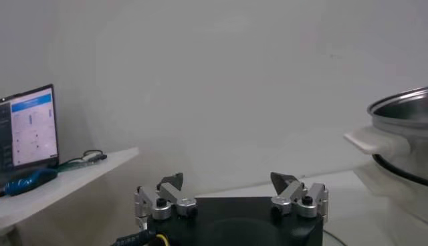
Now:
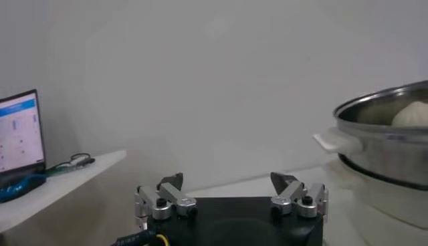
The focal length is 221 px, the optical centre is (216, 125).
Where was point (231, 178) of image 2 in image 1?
[246, 181]
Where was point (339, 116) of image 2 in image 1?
[375, 113]
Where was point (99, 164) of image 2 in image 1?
[110, 160]
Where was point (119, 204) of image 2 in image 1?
[130, 203]
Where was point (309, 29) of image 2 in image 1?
[334, 23]
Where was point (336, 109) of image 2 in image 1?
[372, 106]
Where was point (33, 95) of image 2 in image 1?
[50, 90]
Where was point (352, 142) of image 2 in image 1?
[395, 142]
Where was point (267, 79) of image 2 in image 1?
[288, 77]
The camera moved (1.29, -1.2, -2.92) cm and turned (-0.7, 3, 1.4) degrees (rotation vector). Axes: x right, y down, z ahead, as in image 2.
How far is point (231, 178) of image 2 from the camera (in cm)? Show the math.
Same point in image 1: (246, 181)
Lens distortion: small
With the camera's turn undone = (246, 181) rotated by (0.7, -3, -1.4) degrees = (236, 177)
Shift in x = 236 - 231 = 5 px, too small to triangulate
Estimated depth ≈ 72.6 cm
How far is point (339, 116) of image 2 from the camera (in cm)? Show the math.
Same point in image 1: (375, 113)
Lens distortion: small
With the camera's turn undone = (375, 113) rotated by (0.7, -3, -1.4) degrees = (358, 107)
Shift in x = 358 - 339 = 19 px
Pixels from centre = 358 - 216 = 142 px
Depth = (focal length · move right - pixels from centre · move ahead) / shift = (221 · 1.29 - 142 · (-2.92)) / 19 = (285.09 - (-414.64)) / 19 = 699.73 / 19 = 36.8 cm
